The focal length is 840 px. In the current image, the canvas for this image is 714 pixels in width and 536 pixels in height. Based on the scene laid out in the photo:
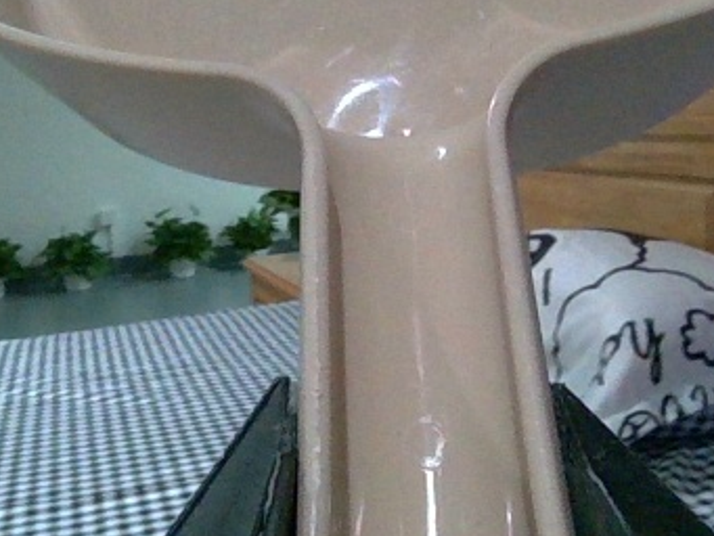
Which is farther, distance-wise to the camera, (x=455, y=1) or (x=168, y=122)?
(x=455, y=1)

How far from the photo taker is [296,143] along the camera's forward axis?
0.382ft

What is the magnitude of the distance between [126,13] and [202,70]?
9.0cm

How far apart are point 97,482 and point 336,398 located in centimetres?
90.5

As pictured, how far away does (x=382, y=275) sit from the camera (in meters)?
0.105

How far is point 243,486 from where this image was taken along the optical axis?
3.07 inches

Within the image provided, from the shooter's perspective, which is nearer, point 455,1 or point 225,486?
point 225,486

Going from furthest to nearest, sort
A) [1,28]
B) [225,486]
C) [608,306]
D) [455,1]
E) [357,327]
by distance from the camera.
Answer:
[608,306]
[455,1]
[1,28]
[357,327]
[225,486]

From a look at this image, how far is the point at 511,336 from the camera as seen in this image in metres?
0.093

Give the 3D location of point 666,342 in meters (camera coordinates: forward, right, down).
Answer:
(0.832, 0.306, 0.073)

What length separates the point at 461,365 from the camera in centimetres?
9.7

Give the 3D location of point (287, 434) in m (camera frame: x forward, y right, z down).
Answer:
(0.085, -0.007, 0.017)

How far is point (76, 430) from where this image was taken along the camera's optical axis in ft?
3.615

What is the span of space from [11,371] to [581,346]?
965 millimetres

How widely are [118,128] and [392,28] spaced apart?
0.071 metres

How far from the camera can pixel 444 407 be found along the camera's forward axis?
0.095 metres

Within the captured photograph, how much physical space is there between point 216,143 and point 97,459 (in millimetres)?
947

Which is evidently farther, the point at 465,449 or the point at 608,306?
the point at 608,306

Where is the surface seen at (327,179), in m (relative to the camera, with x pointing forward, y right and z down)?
(0.107, -0.004, -0.011)

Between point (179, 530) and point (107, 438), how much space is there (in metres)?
1.047

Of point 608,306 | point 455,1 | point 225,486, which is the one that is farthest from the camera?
point 608,306

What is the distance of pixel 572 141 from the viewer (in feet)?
0.418

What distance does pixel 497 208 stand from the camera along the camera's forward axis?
4.01 inches
